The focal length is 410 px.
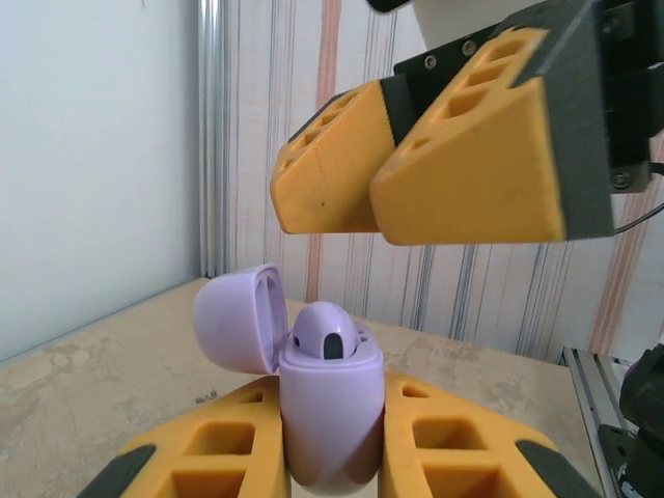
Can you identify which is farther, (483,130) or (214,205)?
(214,205)

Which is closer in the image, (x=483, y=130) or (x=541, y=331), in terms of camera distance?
(x=483, y=130)

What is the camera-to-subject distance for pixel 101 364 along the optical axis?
1.784 ft

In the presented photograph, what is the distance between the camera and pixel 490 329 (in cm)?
72.5

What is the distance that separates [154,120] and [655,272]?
90.6 cm

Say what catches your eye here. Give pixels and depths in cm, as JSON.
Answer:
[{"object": "purple charging case", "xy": [330, 415], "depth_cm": 7.0}]

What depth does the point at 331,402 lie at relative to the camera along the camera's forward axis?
0.07 meters

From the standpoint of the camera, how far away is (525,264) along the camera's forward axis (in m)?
0.68

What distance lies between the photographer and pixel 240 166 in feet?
2.82

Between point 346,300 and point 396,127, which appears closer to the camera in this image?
point 396,127

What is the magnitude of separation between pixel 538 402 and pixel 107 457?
517 mm

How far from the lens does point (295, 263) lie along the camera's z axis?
85.7cm

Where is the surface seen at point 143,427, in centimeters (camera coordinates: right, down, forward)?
(-20.2, 19.9, 43.9)

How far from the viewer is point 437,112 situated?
0.09 metres

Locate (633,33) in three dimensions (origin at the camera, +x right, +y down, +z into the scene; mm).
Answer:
(85, -59, 111)

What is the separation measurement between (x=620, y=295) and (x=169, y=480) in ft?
2.48

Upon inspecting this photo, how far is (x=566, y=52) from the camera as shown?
8.0 cm
